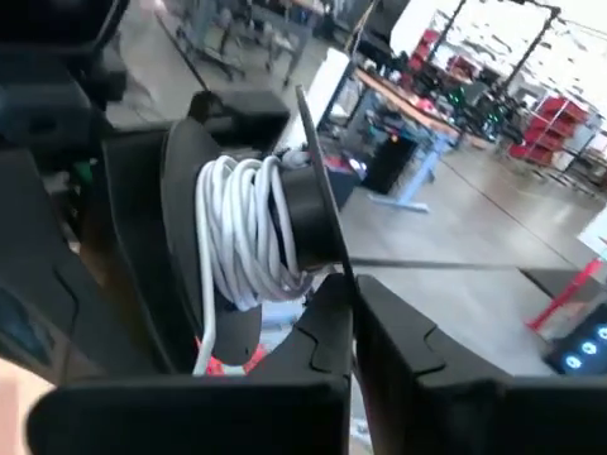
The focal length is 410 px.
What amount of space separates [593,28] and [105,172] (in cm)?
603.3

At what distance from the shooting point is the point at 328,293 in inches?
3.50

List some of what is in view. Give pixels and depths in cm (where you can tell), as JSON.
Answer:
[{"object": "round black puck", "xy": [312, 207], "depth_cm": 11.3}, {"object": "white cord", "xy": [244, 228]}]

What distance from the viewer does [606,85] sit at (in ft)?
15.22

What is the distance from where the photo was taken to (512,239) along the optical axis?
388.1 centimetres

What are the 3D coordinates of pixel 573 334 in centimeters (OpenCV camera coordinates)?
(150.7, 59.6, 222.3)

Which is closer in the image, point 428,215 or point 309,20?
point 428,215

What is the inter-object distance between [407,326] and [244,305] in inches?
2.26

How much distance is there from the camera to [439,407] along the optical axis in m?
0.05

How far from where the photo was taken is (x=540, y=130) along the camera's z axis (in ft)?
16.70

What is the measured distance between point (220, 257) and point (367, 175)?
3.36m

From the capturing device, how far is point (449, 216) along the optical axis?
3.68m

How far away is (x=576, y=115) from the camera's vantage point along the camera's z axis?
191.52 inches

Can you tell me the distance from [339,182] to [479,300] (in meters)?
1.23

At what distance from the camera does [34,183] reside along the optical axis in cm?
10.3

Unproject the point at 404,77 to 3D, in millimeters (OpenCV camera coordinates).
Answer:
(878, -1307, 3503)

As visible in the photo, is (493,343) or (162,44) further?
(162,44)

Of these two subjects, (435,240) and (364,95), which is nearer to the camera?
(435,240)
